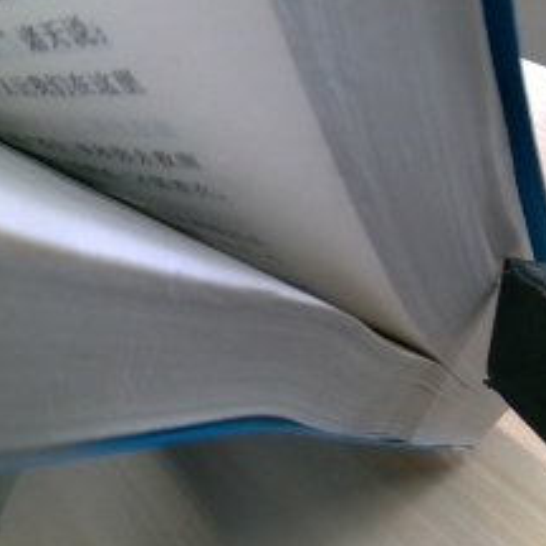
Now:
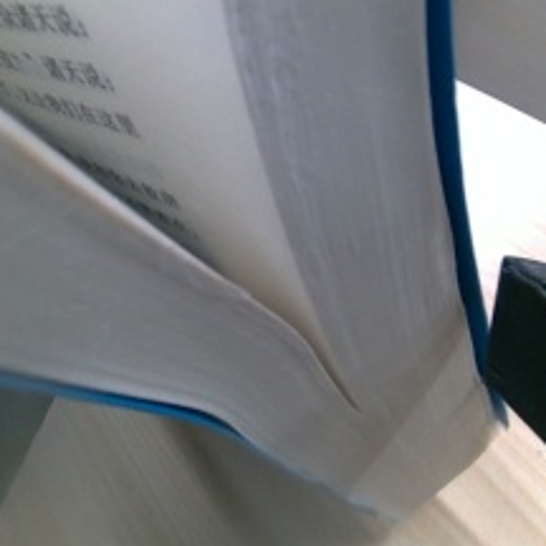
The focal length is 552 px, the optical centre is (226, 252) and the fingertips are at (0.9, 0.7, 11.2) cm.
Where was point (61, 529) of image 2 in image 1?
[77, 522]
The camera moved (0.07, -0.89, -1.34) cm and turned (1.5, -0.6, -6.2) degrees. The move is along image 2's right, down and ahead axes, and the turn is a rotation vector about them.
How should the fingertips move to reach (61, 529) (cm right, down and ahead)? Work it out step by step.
Match in image 1: (77, 522)
Lens distortion: small, but the parallax is too slight for a reliable depth
Depth by eye ≈ 17.9 cm
Right of the camera = (x − centre x) × depth ÷ focal length = (61 − 226) × 17.9 ÷ 552 = -5.4 cm
Down from the camera = (y − centre y) × depth ÷ focal length = (529 − 252) × 17.9 ÷ 552 = 9.0 cm
Offset = (right, down, depth) − fingertips = (-5.4, 9.0, 17.9) − (0.9, 0.7, 11.2) = (-6.3, 8.3, 6.7) cm
If I closed now, would that point be between the fingertips? no
